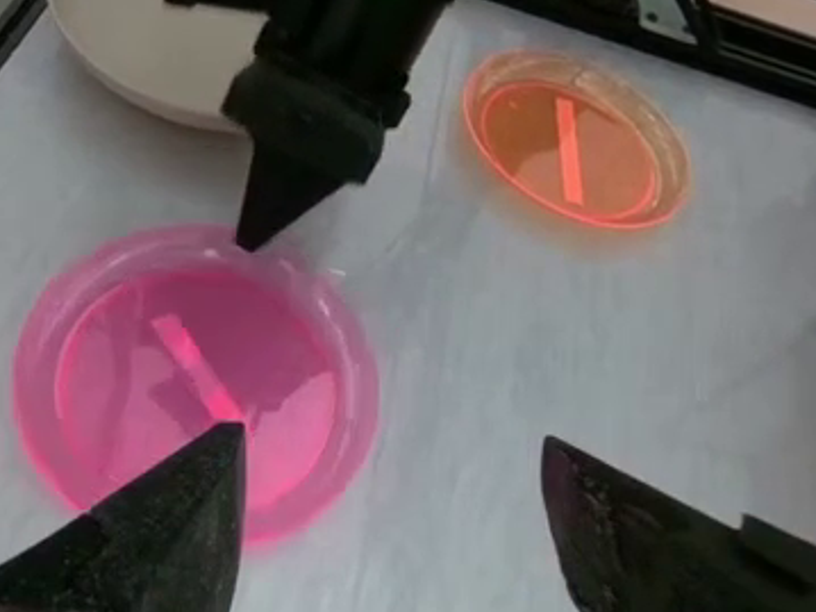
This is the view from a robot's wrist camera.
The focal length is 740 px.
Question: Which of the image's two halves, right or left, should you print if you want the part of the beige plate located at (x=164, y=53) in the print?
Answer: left

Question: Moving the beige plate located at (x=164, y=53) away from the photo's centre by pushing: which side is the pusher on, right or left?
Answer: right

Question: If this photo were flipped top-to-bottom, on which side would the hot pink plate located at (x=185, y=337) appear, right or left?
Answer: left

